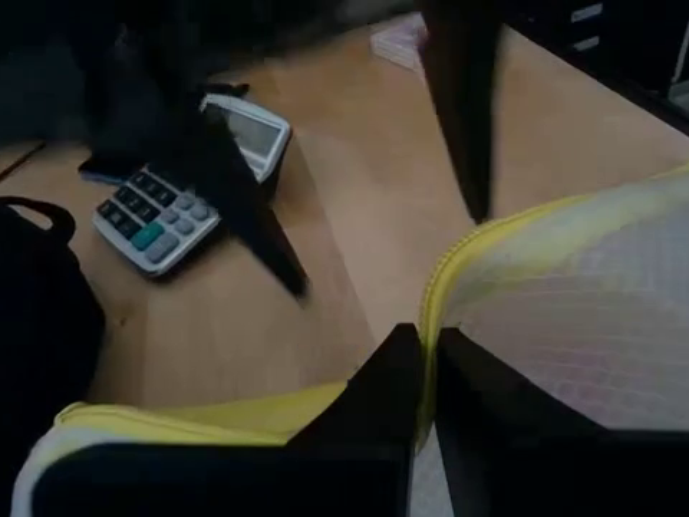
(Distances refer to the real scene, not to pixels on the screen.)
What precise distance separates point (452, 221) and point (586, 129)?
0.436 feet

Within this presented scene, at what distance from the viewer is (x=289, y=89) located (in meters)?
0.486

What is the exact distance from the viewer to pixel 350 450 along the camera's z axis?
0.113 ft

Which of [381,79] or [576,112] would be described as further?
[381,79]

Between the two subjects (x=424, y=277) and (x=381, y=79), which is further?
(x=381, y=79)

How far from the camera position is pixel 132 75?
13.3cm

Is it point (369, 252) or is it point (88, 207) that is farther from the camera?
point (88, 207)

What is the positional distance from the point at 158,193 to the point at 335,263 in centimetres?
15.7

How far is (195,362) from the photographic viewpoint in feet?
0.873

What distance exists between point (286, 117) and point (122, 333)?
9.78 inches

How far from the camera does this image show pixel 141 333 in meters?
0.291

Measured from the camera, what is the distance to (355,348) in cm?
24.7

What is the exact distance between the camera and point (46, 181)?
0.462 meters

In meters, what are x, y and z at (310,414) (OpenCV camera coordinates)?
(-0.016, 0.074, 0.222)

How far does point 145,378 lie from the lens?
266 millimetres

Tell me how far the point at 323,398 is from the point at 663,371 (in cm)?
15.6

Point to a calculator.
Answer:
[181, 194]

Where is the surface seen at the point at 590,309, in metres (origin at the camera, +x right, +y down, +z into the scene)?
(0.123, 0.025, 0.224)
